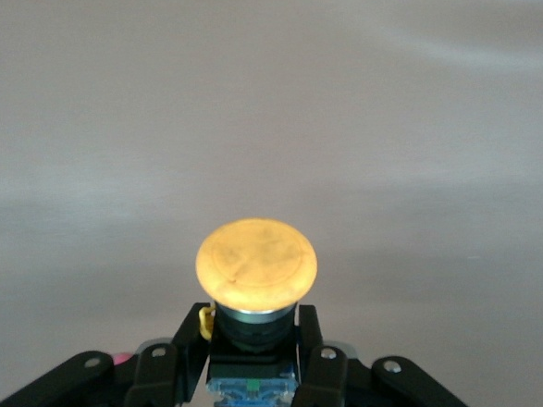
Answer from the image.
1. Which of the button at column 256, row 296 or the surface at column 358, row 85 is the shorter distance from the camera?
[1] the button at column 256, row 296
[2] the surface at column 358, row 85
[1] the button at column 256, row 296
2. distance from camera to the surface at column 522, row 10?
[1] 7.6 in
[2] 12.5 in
[2] 12.5 in
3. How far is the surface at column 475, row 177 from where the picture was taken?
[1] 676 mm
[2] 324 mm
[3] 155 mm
[2] 324 mm
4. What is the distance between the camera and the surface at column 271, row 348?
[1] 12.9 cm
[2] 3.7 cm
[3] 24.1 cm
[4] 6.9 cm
[1] 12.9 cm
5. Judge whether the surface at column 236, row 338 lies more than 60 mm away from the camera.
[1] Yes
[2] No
[1] Yes
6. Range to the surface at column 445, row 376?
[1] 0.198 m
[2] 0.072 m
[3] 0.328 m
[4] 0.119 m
[3] 0.328 m
